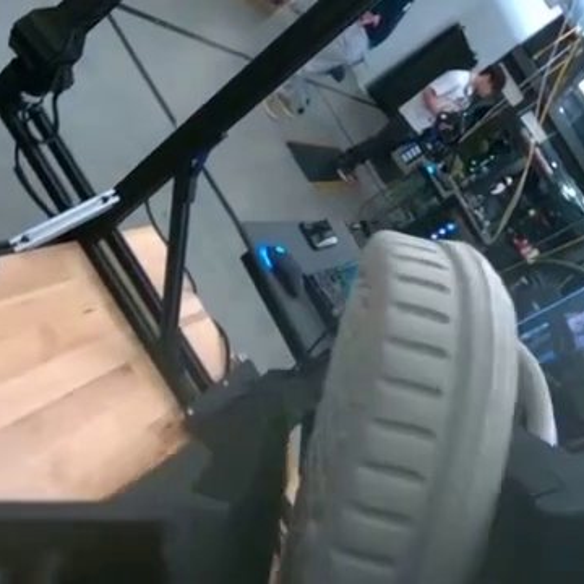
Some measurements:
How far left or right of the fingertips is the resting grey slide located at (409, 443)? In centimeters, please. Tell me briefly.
Estimate: 0.4 centimetres to the right.

